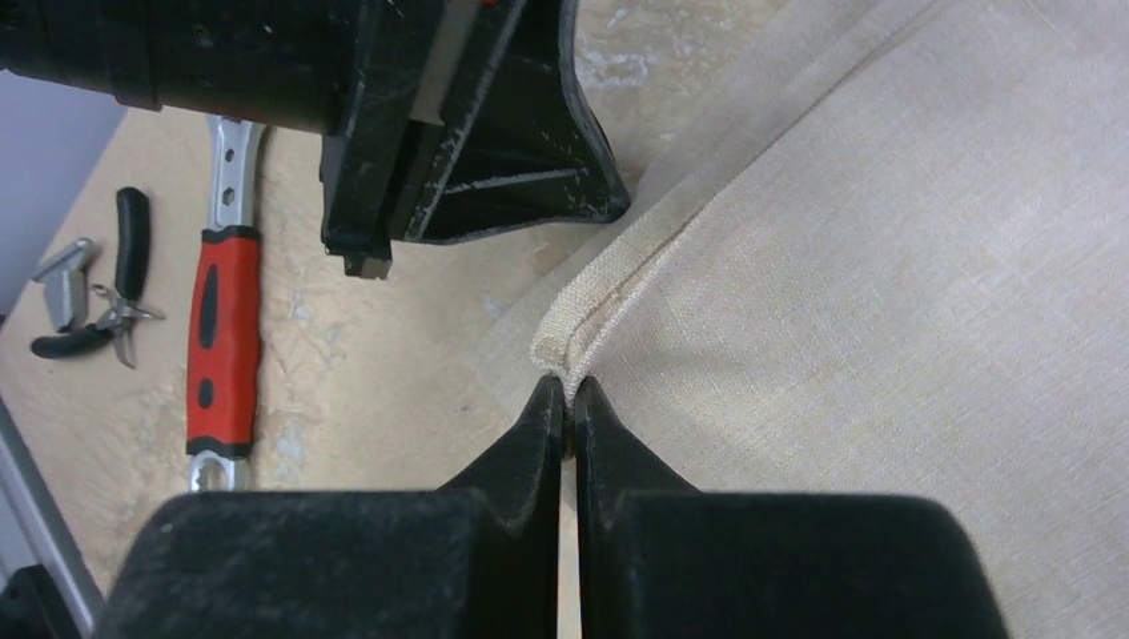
For the shortest reach from an image edge to the cloth at (840, 320), should the arm enter from the right or left edge?
(1) left (2) right
(2) right

If the cloth at (840, 320) were pushed to the left in the image, would it end up nearer the photo's centre?
(1) yes (2) no
(1) yes

